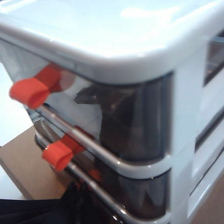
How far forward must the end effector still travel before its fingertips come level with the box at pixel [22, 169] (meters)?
Close to 0.103 m.
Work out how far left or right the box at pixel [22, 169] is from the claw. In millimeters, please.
Around 74 mm left.
